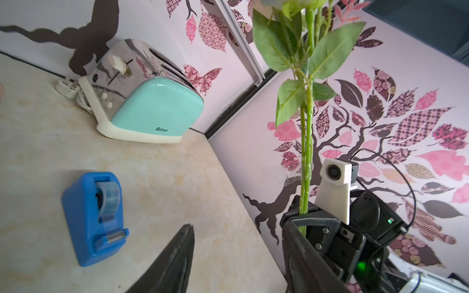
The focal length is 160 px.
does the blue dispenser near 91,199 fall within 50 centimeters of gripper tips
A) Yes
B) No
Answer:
A
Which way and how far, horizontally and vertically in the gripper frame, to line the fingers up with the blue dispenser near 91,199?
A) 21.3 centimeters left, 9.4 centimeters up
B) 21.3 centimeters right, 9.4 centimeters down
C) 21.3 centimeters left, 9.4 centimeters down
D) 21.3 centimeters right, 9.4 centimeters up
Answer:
C
